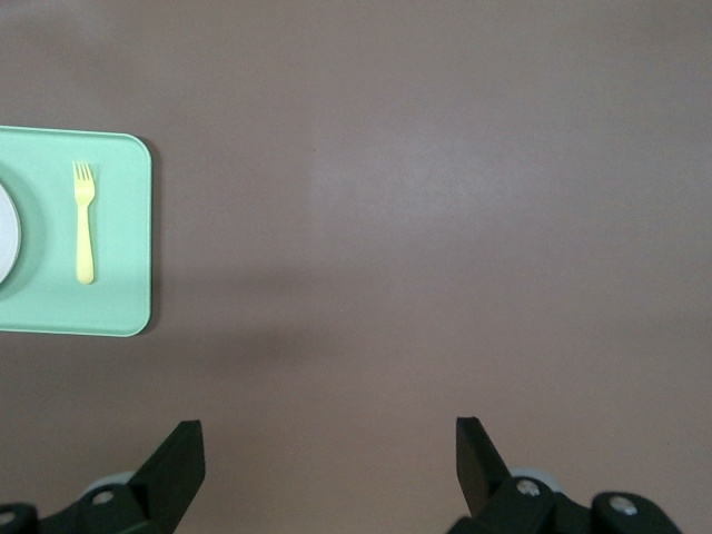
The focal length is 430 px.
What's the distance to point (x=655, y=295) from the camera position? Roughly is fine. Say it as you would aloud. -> five hundred eighty-seven millimetres
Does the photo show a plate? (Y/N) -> Y
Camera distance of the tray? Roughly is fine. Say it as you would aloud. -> five hundred sixty-three millimetres
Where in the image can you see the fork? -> (x=85, y=223)
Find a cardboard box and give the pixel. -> cardboard box not visible
